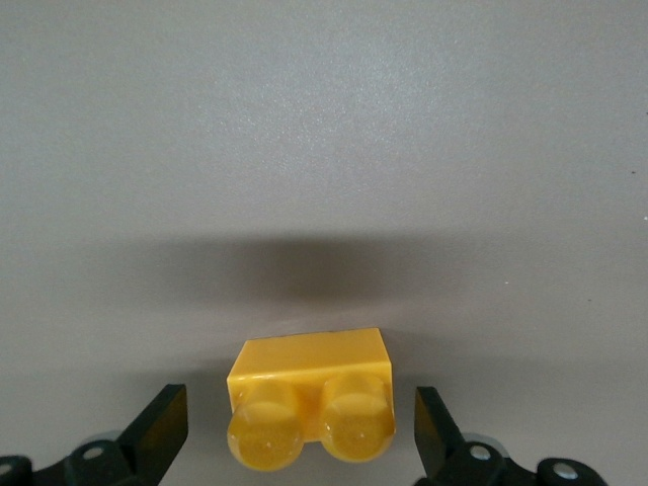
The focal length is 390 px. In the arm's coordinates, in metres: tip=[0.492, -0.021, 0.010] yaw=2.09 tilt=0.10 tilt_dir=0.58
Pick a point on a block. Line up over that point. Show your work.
Block: pixel (309, 400)
Where the gripper would land: (302, 395)
Gap right in the image ≈ 0.003 m
Gap up in the image ≈ 0.006 m
Image right, in the arm's axes = (cos(yaw), sin(yaw)) = (cos(2.09), sin(2.09)) = (-0.496, 0.868)
Image up, in the arm's axes = (-sin(yaw), cos(yaw)) = (-0.868, -0.496)
Move = gap right × image right + gap up × image up = 0.003 × (-0.496, 0.868) + 0.006 × (-0.868, -0.496) = (-0.007, 0.000) m
New position = tip + move = (0.492, -0.021) + (-0.007, 0.000) = (0.485, -0.021) m
Distance to move = √((-0.007)² + 0.000²) = 0.007 m
Lined up before moving (within 0.02 m)? 0.007 < 0.02, so yes
